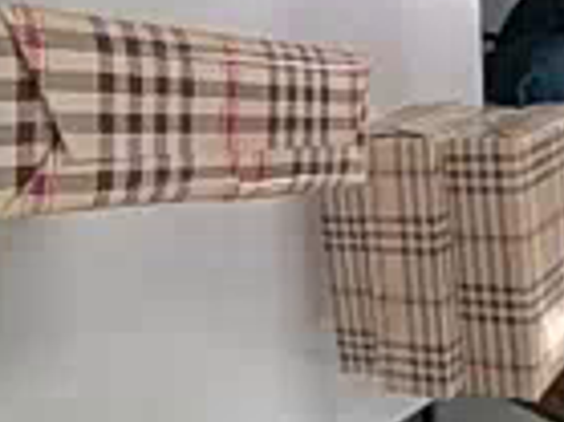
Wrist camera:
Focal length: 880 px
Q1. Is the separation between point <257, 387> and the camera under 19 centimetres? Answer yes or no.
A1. No

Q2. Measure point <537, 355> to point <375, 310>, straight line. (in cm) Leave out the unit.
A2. 7.0

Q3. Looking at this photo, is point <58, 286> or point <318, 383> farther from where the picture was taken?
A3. point <318, 383>

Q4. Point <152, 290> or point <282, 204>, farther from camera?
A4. point <282, 204>

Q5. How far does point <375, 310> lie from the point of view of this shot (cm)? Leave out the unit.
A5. 37.9

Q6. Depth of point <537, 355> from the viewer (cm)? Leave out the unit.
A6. 34.7

